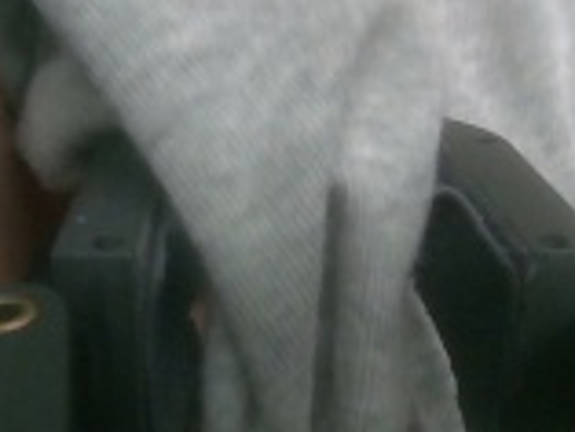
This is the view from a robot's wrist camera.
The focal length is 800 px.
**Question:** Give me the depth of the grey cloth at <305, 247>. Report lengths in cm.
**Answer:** Looks like 8.5 centimeters.

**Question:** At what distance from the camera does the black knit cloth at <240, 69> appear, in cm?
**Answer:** No black knit cloth in view, so I can't say.

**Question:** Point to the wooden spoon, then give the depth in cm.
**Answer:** I can't spot any wooden spoon.

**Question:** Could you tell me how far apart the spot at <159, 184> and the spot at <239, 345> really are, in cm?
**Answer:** Somewhere around 1.9 centimeters.

